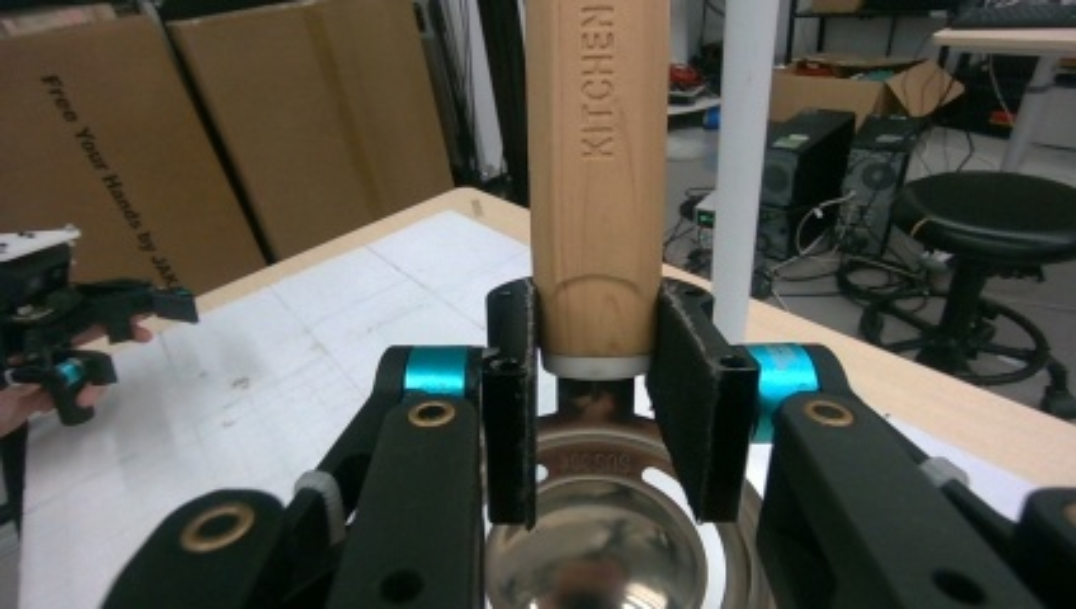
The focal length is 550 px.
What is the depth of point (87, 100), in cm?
153.2
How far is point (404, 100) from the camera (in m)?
2.003
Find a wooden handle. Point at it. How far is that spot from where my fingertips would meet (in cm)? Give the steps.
Where the fingertips would meet: at (581, 336), depth ~ 11.2 cm
Wooden handle: at (595, 39), depth ~ 9.1 cm
Forward = object depth - fingertip depth = 9.1 - 11.2 = -2.1 cm
Right of the fingertips ~ 0.1 cm
Down from the fingertips ~ -5.0 cm
Distance = sqrt(forward**2 + right**2 + down**2) = sqrt((-2.1)**2 + 0.1**2 + (-5.0)**2) = 5.4 cm
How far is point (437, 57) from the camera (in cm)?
208.0
